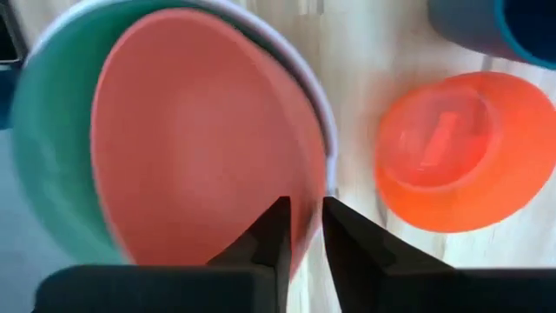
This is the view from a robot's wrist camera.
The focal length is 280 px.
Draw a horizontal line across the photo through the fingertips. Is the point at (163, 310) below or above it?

below

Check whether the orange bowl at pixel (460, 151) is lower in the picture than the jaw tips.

no

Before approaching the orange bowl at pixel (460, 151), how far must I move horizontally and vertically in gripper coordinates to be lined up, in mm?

right 140 millimetres and down 20 millimetres

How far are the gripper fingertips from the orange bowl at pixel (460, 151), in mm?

189 millimetres

